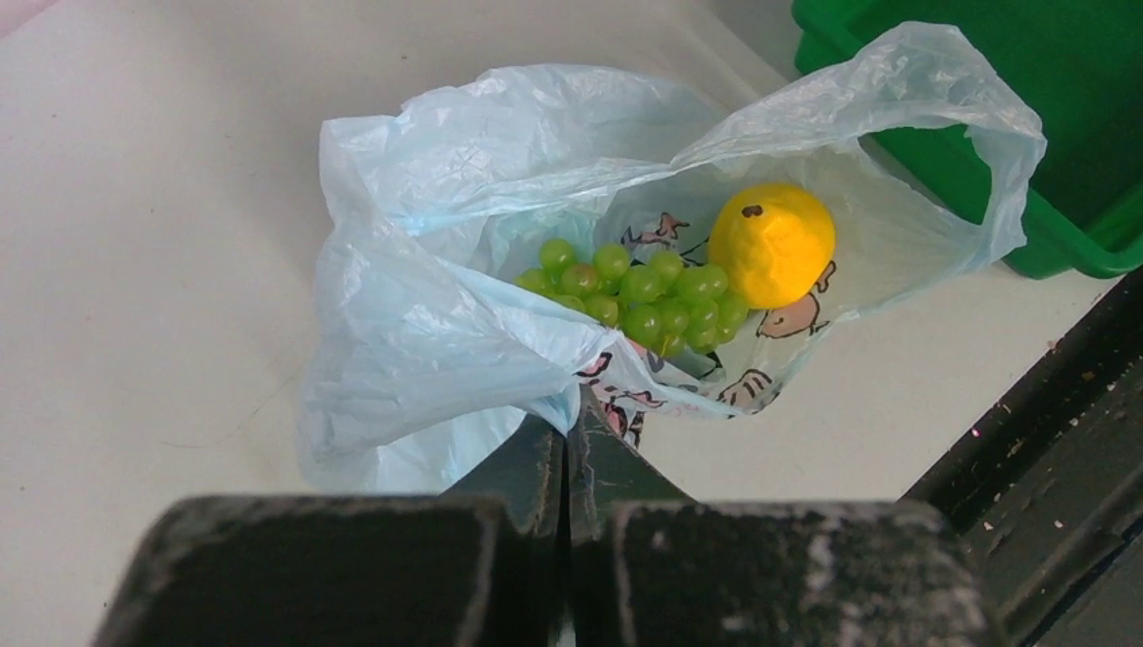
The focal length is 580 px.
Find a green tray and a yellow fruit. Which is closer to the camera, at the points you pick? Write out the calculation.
Green tray: pixel (1061, 46), depth ~ 40.5 cm
Yellow fruit: pixel (771, 236), depth ~ 30.4 cm
Comparison: 30.4 < 40.5
Answer: yellow fruit
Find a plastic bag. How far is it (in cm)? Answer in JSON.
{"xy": [581, 154], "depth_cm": 24.7}
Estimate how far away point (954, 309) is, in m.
0.37
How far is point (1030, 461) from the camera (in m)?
0.34
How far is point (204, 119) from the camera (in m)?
0.44
